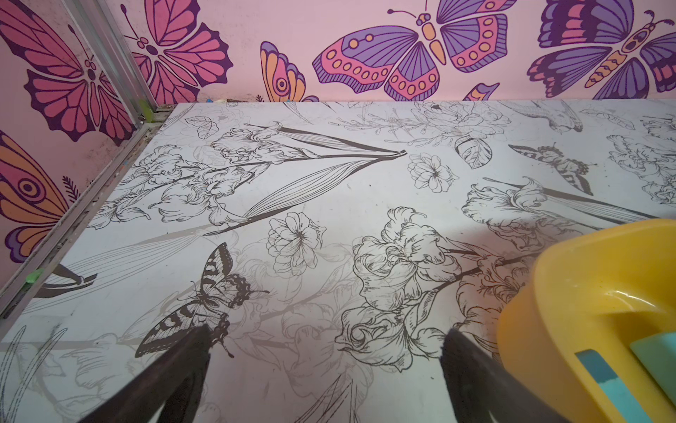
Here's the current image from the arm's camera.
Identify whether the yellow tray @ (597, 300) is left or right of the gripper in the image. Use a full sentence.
Relative to my fingers, the yellow tray @ (597, 300) is on my right.

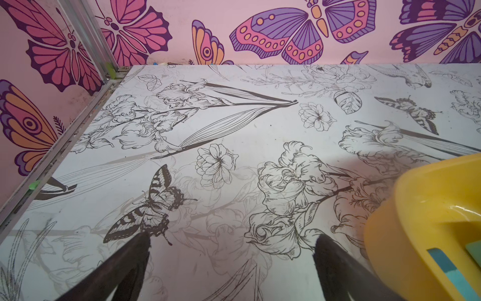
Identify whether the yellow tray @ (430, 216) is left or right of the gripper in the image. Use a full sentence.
Relative to my fingers, the yellow tray @ (430, 216) is on my right.

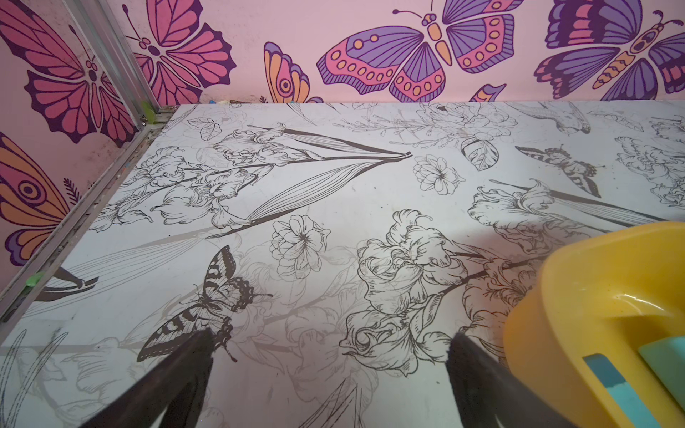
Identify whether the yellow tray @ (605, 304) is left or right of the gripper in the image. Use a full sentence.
Relative to my fingers, the yellow tray @ (605, 304) is on my right.

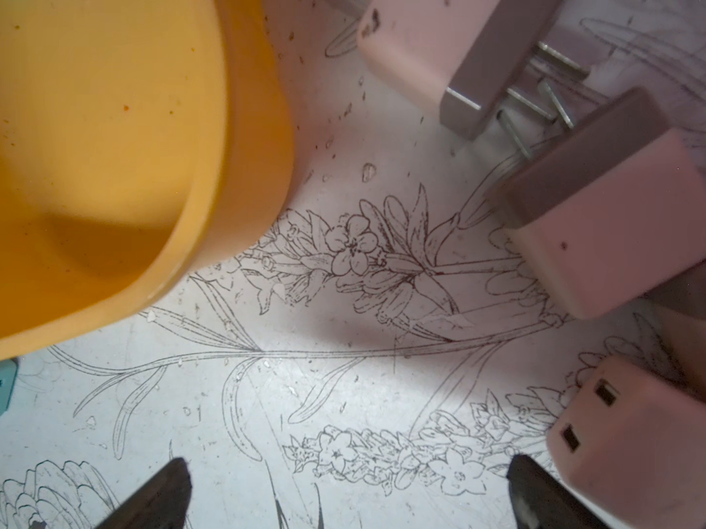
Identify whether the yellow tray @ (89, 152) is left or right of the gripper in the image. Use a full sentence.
Relative to my fingers, the yellow tray @ (89, 152) is on my left.

